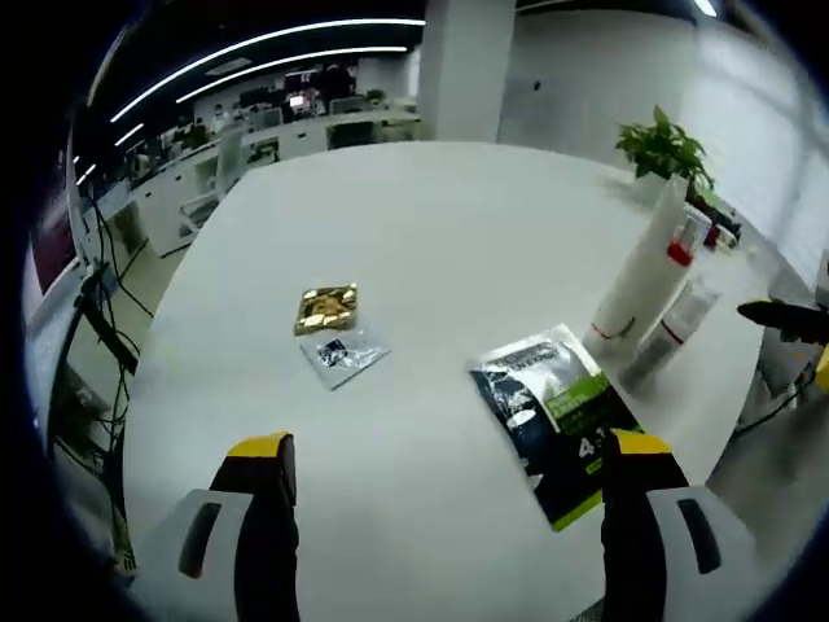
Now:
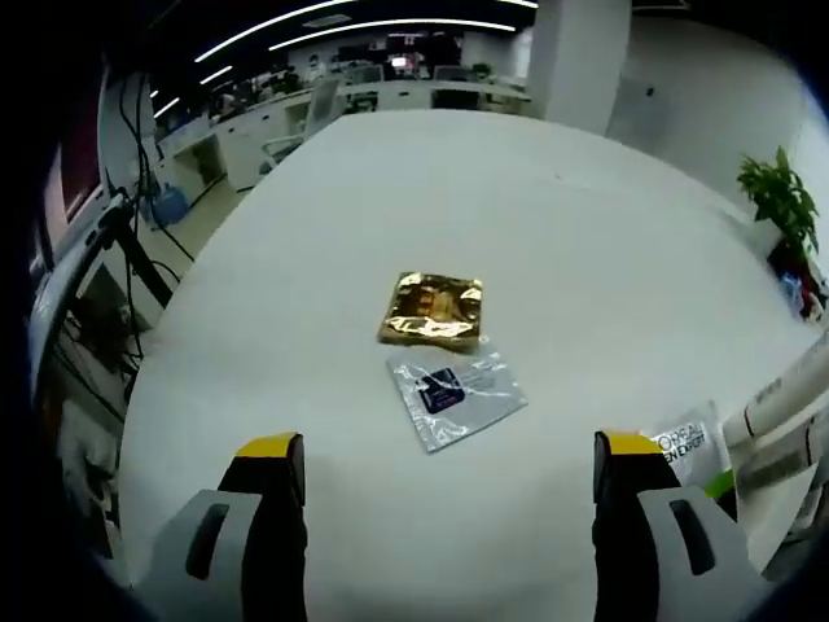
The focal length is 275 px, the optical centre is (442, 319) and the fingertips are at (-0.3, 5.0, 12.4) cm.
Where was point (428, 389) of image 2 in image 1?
[326, 354]
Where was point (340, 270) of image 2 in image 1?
[264, 298]
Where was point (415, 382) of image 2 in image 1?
[318, 352]
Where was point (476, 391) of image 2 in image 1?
[354, 350]
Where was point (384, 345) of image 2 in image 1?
[297, 336]
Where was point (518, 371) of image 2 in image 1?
[384, 334]
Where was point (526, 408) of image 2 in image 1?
[390, 354]
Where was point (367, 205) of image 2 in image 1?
[277, 250]
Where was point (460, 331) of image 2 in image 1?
[342, 317]
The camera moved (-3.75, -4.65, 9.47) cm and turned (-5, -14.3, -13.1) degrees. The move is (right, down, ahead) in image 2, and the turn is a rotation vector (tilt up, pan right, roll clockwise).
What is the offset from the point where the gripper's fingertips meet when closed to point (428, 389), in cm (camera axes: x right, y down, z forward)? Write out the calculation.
Match in image 1: (326, 354)
Lens distortion: small
With the camera's turn undone = (326, 354) rotated by (5, 14.3, 13.1) degrees = (399, 311)
Shift in y = 311 - 389 = -78 px
Pixels from centre = 311 - 319 = -8 px
Depth = (focal length * move down - pixels from centre * move ahead) / shift = (275 * (-4.65) - (-8) * 9.47) / (-78) = (-1278.75 - (-75.76)) / (-78) = -1202.99 / (-78) = 15.4 cm
Right of the camera = (x - centre x) * depth / focal length = (428 - 442) * 15.4 / 275 = -0.8 cm
Down from the camera = (y - centre y) * depth / focal length = (389 - 319) * 15.4 / 275 = 3.9 cm
Offset = (right, down, depth) - fingertips = (-0.8, 3.9, 15.4) - (-0.3, 5.0, 12.4) = (-0.5, -1.1, 3.0) cm
Is that point where the fingertips would close? no
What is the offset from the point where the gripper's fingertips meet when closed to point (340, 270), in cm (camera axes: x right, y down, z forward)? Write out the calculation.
Match in image 1: (264, 298)
Lens distortion: too large to triangulate
Depth ~ 20.9 cm
Right of the camera ~ -8.3 cm
Down from the camera ~ -4.0 cm
Offset = (right, down, depth) - fingertips = (-8.3, -4.0, 20.9) - (-0.3, 5.0, 12.4) = (-8.0, -9.0, 8.5) cm
Is that point where the fingertips would close? no
